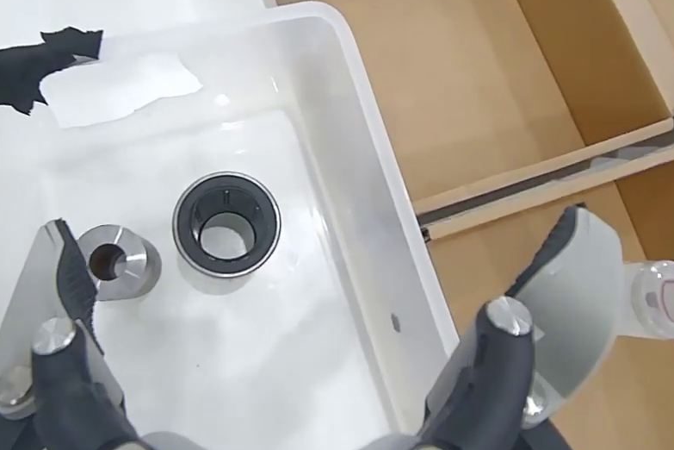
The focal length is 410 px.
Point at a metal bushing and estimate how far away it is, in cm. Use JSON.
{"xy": [231, 211], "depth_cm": 23.1}
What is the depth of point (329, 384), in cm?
25.2
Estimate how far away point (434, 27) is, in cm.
31.8
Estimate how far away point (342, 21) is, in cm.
19.8
